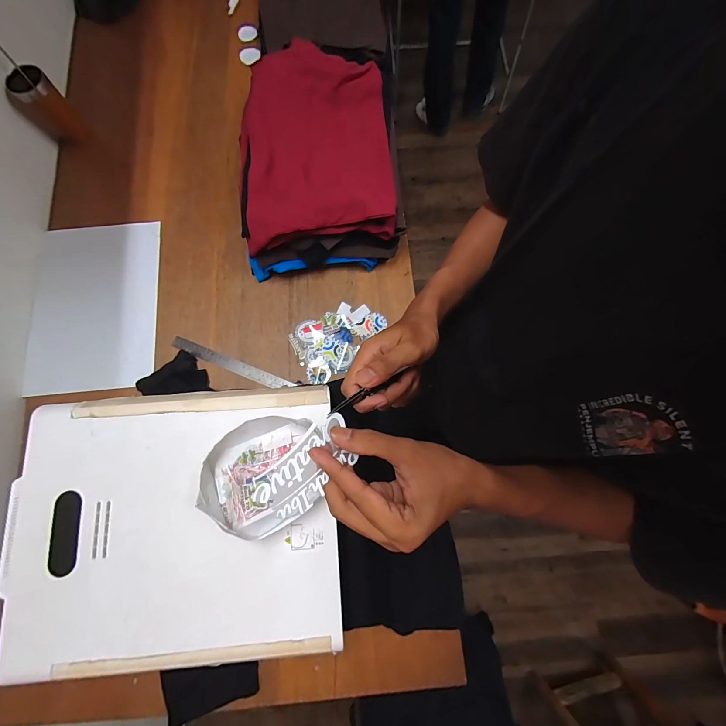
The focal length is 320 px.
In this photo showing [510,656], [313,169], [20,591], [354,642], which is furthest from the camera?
[510,656]

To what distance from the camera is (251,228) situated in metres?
0.672

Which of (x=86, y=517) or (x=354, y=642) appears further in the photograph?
(x=354, y=642)

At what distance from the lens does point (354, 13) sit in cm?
110.8

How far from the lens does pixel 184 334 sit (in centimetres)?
75.6

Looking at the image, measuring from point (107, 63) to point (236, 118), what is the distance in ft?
1.211

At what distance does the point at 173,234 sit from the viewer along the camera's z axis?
801 mm

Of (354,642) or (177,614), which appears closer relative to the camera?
(177,614)

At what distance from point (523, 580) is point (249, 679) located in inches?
47.03

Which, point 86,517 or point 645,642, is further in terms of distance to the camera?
point 645,642

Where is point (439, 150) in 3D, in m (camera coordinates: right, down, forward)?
(0.431, -1.196, 1.822)

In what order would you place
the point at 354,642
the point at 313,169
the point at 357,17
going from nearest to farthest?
the point at 354,642 < the point at 313,169 < the point at 357,17

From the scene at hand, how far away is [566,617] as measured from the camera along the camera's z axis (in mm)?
1294

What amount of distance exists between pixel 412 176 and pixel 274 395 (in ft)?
5.387

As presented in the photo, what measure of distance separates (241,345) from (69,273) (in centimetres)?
48.0

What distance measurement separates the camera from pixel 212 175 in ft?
2.818

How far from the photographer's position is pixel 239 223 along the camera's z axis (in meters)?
0.837

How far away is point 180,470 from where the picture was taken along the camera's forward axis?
0.534 meters

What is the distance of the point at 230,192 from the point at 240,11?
0.653m

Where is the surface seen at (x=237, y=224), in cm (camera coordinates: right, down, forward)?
(-32.4, -35.6, 83.6)

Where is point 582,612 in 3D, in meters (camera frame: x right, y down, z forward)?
(0.880, 0.999, 1.298)

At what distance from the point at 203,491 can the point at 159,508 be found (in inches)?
4.12

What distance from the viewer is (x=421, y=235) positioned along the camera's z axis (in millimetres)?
1692
